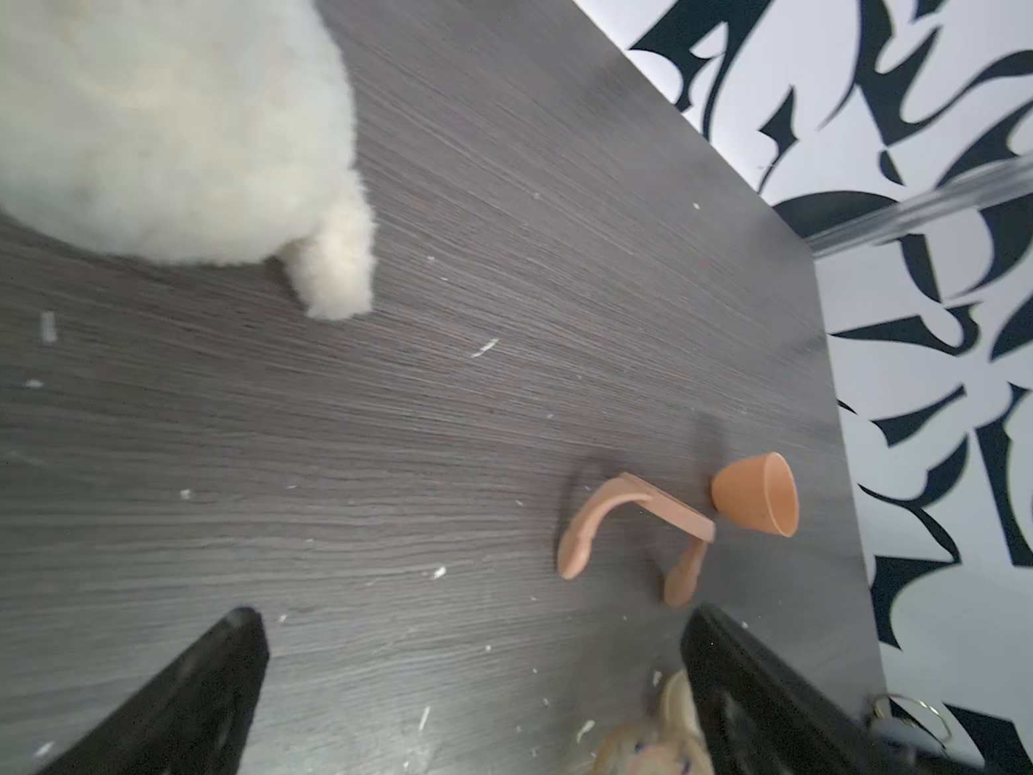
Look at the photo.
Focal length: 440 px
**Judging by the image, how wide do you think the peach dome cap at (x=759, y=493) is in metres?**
0.065 m.

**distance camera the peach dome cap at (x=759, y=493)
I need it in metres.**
0.352 m.

